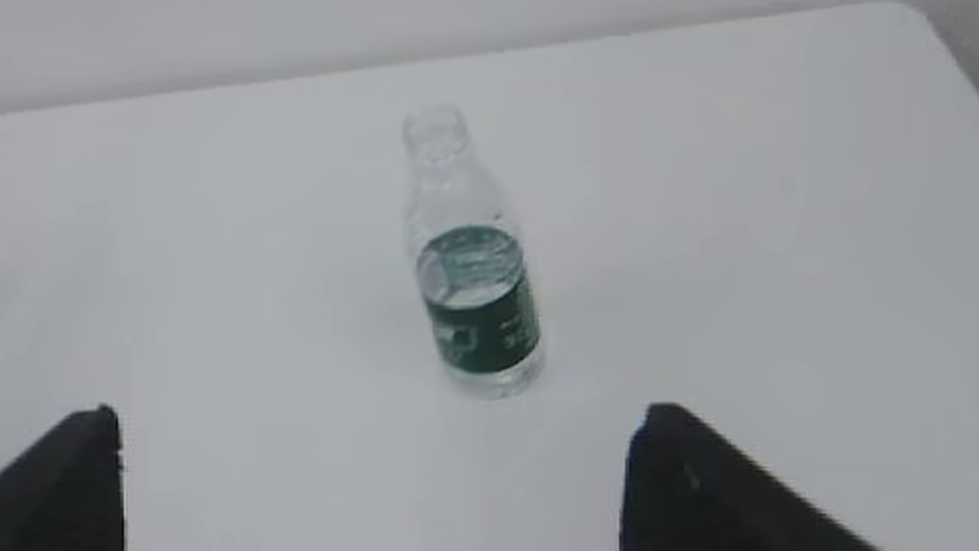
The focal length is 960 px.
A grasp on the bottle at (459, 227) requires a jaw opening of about 5 cm.
